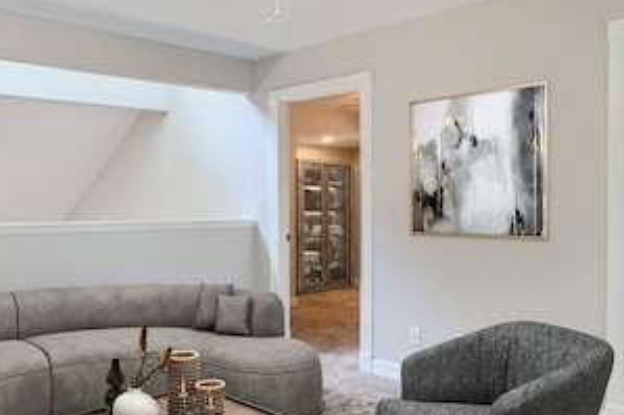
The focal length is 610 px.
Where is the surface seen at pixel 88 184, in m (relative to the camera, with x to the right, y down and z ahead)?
(-2.73, -0.28, 7.11)

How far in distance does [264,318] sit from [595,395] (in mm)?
2097

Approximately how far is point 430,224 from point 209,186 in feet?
8.41

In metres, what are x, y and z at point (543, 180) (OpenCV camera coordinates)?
(1.42, -0.17, 4.09)

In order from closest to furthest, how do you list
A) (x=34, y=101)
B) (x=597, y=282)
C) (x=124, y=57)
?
1. (x=597, y=282)
2. (x=124, y=57)
3. (x=34, y=101)

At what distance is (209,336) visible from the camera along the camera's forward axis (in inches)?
156

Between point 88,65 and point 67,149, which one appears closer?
point 88,65

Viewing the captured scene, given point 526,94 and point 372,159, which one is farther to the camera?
point 372,159

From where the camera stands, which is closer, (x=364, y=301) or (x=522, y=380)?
(x=522, y=380)

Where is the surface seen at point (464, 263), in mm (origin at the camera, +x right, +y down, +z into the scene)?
(1025, 389, 4445)

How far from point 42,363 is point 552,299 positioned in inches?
123

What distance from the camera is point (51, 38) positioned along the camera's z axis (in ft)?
13.8

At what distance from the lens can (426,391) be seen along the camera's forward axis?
307 cm

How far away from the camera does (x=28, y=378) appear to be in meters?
3.27

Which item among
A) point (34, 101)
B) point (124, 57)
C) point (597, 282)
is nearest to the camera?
point (597, 282)

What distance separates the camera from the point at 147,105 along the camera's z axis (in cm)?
640

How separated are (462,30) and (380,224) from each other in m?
1.52

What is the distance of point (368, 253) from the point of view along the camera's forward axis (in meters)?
4.96

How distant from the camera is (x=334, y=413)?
3885 millimetres

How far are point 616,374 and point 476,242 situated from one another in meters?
1.11

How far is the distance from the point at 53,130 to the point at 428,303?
4050 millimetres

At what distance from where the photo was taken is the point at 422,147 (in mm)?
4620

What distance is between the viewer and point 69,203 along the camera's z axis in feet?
23.5
